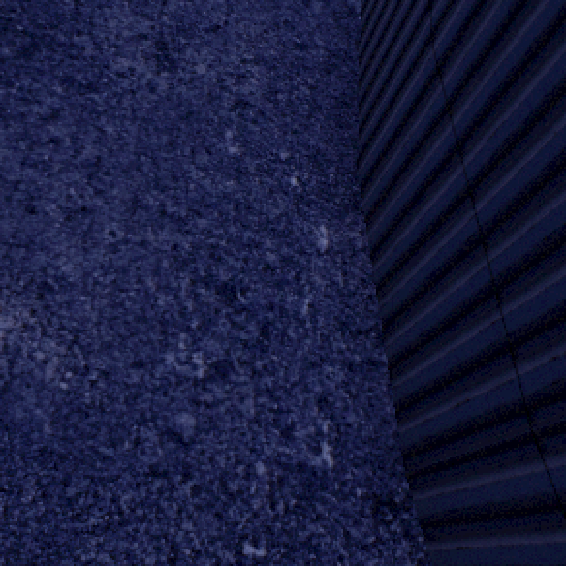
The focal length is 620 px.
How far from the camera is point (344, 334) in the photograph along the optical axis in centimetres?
289

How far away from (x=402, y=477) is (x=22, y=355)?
5.25 feet

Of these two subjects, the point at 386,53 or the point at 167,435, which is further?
the point at 386,53

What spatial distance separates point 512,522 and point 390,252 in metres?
1.21

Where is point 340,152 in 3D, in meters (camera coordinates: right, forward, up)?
(0.31, 3.27, 0.72)

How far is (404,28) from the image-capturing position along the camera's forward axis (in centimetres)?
277

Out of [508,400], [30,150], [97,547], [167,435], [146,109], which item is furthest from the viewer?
[146,109]

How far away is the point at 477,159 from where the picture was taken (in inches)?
81.2

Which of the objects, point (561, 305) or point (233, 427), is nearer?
point (561, 305)

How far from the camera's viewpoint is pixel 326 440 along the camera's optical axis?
2.70 metres

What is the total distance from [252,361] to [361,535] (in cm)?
80

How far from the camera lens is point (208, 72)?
3.27 meters

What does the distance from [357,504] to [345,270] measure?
1011 mm

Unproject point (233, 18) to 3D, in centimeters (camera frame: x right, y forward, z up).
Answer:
(-29, 346, 155)

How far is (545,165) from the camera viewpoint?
1705 mm

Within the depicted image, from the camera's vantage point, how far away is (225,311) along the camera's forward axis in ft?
9.23

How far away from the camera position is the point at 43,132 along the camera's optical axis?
9.64 ft

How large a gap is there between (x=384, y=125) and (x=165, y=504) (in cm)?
184

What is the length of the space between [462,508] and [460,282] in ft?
2.62

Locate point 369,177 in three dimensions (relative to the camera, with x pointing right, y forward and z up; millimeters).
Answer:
(443, 3075, 548)

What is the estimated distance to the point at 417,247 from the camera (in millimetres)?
2548

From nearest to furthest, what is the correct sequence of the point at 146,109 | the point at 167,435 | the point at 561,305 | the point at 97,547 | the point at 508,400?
the point at 561,305, the point at 508,400, the point at 97,547, the point at 167,435, the point at 146,109
